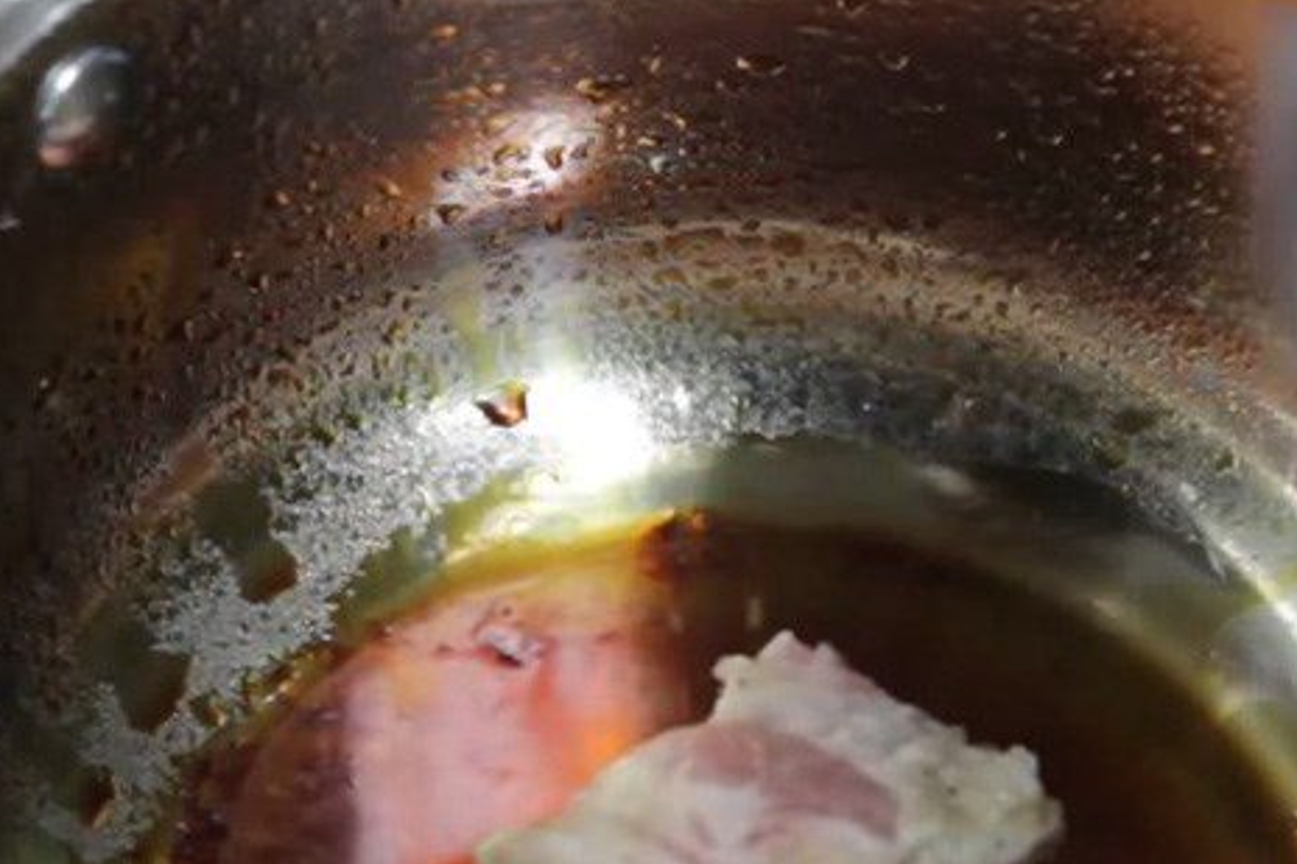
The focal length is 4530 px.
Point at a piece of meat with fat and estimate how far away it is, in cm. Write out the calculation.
Pixel: (798, 837)
Edge pixels: (484, 848), (1055, 837)
Size in pixels = sqrt((1055 - 484)^2 + (848 - 837)^2) = 571 px
Real size ≈ 6.3 cm
Distance from the camera = focal length * real size / size in pixels = 4530 * 6.3 / 571 = 50.0 cm
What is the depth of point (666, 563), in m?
0.553
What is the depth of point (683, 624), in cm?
54.6
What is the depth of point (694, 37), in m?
0.551
